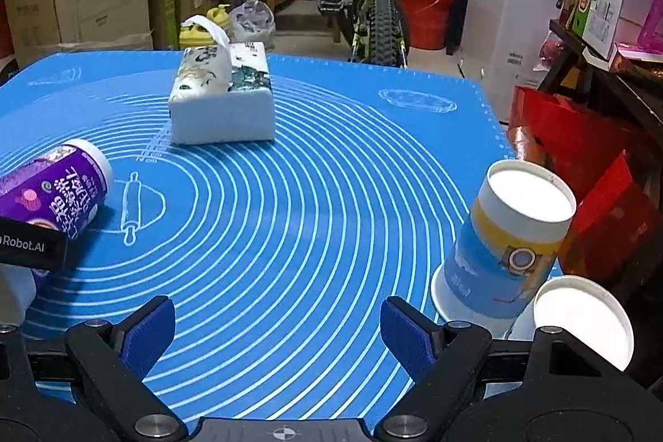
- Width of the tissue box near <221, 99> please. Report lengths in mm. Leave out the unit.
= 86
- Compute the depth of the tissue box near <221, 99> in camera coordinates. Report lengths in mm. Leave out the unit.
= 341
